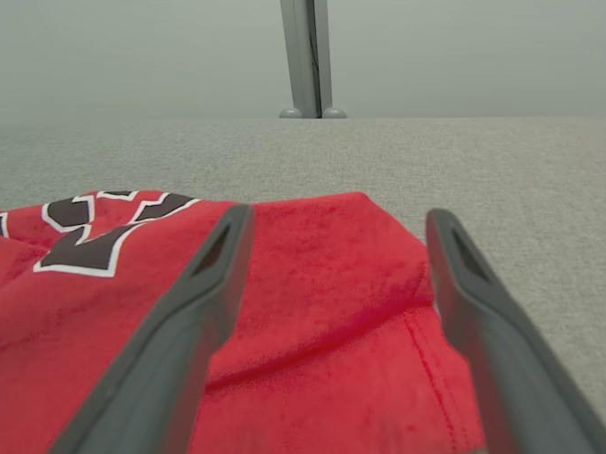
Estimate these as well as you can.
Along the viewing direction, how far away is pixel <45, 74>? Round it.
73 centimeters
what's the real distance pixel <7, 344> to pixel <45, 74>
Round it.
71 centimeters
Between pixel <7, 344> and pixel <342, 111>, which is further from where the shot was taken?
Pixel <342, 111>
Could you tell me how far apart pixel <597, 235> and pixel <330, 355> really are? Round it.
17 centimeters
